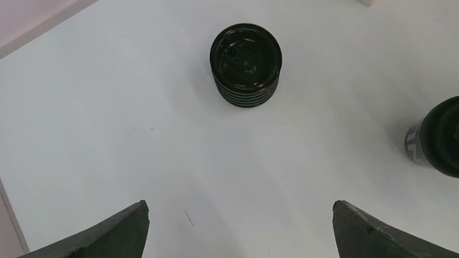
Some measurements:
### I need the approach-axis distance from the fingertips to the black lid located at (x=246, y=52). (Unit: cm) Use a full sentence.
For the fingertips to be even with the black lid located at (x=246, y=52), the arm must advance 28.3 centimeters.

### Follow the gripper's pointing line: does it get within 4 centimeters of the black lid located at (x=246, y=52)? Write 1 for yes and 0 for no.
0

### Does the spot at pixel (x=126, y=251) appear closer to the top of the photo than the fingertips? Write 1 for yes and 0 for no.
0.

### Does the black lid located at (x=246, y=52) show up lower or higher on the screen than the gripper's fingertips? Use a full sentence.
In the shot, the black lid located at (x=246, y=52) appears higher than the gripper's fingertips.

